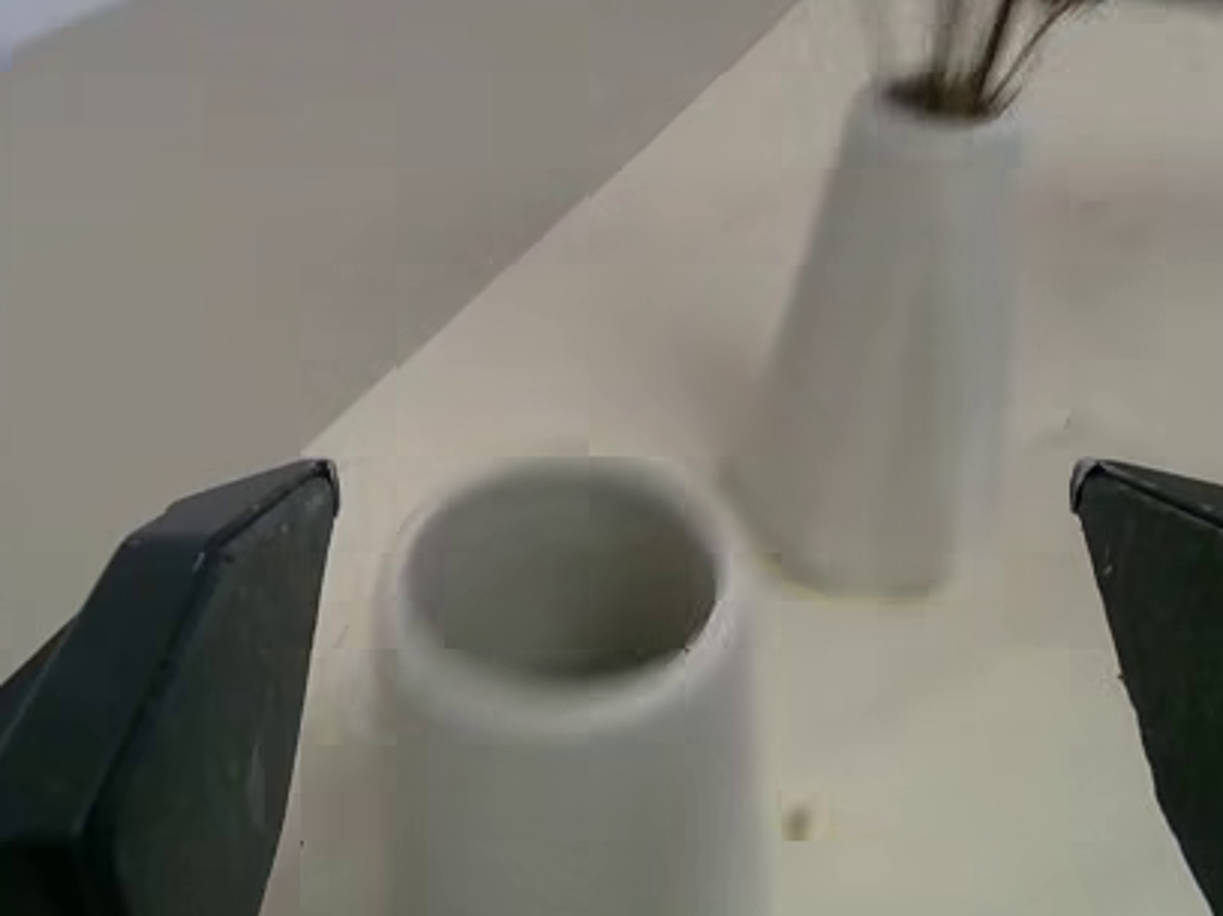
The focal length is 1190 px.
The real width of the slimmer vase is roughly 6.0 cm.
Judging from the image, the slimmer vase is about 14.3 cm long.
